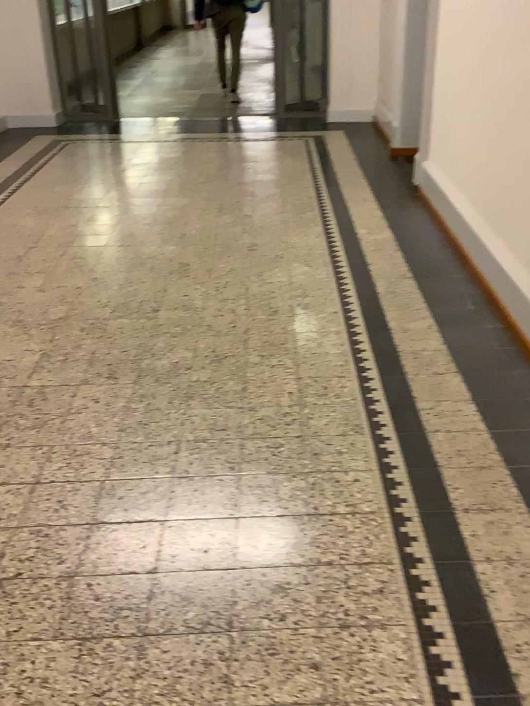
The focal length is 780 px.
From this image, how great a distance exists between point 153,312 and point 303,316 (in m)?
0.67

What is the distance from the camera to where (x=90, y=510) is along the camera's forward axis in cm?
220

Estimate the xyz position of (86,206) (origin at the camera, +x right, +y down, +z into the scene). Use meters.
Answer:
(-1.14, -0.94, 5.00)

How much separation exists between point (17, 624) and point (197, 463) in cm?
74

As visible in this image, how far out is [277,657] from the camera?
171cm

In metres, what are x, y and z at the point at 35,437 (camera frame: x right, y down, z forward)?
(-0.74, 0.27, 2.56)

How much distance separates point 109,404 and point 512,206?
5.91 ft

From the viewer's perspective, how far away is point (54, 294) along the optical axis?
12.2 feet

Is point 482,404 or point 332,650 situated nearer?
point 332,650

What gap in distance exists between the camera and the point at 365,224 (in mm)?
4530

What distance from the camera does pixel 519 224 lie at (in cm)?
308

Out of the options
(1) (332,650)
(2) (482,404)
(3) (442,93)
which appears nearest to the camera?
(1) (332,650)

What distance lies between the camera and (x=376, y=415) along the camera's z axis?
263cm

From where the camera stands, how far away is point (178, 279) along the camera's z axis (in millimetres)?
3846

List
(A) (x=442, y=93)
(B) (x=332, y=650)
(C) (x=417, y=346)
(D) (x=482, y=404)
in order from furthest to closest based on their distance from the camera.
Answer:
(A) (x=442, y=93), (C) (x=417, y=346), (D) (x=482, y=404), (B) (x=332, y=650)

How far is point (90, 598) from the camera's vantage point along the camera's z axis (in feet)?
6.22

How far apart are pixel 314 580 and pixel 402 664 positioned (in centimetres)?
32

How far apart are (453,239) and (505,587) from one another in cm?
267

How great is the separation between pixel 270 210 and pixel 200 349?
194cm

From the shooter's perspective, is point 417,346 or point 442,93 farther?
point 442,93

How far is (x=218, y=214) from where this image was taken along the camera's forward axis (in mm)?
4796

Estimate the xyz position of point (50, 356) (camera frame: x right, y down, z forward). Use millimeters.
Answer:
(-847, 15, 3103)
